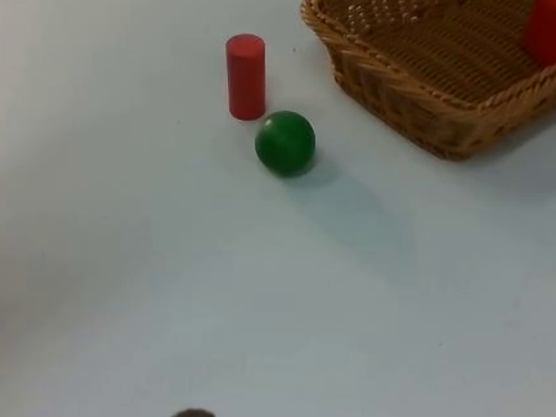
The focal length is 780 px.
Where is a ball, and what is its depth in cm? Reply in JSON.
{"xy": [286, 139], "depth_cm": 54.5}
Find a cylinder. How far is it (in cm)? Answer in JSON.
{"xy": [243, 49], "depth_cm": 57.5}
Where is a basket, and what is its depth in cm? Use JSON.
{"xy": [421, 30], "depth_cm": 67.4}
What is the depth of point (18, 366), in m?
0.464
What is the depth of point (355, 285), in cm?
49.9
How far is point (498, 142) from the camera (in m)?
0.585
